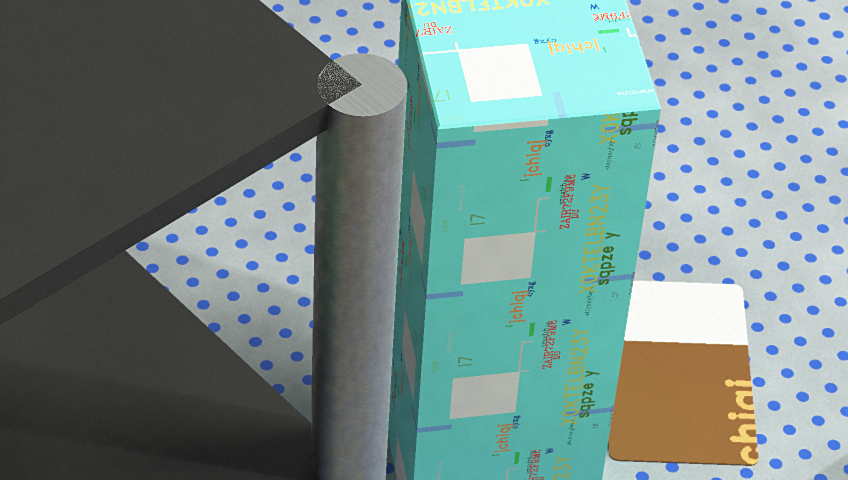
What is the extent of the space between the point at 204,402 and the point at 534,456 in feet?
0.557

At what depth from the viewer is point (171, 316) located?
2.480 feet

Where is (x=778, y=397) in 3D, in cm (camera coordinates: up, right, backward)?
(-5.8, 13.1, -94.6)

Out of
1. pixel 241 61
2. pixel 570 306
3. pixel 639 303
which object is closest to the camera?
pixel 241 61

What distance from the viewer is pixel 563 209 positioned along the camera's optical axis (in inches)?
30.63

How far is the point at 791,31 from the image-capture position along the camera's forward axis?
107.9cm

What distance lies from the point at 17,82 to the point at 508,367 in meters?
0.265

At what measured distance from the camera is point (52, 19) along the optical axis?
0.625m

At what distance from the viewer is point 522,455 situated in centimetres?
86.8

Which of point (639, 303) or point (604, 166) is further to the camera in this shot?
point (639, 303)

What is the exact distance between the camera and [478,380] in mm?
833

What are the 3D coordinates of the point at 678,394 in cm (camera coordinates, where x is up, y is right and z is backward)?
(-5.7, 9.3, -94.3)

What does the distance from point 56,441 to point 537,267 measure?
0.538 feet

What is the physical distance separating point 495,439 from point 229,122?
0.918ft

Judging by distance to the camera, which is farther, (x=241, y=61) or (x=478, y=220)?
(x=478, y=220)

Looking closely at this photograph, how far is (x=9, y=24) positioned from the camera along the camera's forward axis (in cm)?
62.3

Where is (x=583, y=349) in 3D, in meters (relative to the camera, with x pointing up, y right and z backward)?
(-0.035, 0.052, -0.830)

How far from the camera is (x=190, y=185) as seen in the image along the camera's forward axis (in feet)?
1.936

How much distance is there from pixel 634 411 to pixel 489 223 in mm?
183

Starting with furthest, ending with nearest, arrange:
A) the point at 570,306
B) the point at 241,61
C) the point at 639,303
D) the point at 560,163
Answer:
1. the point at 639,303
2. the point at 570,306
3. the point at 560,163
4. the point at 241,61

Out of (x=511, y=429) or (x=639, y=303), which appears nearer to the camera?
(x=511, y=429)

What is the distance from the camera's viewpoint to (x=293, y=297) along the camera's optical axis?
96.8 centimetres

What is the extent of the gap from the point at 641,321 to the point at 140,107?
1.294ft
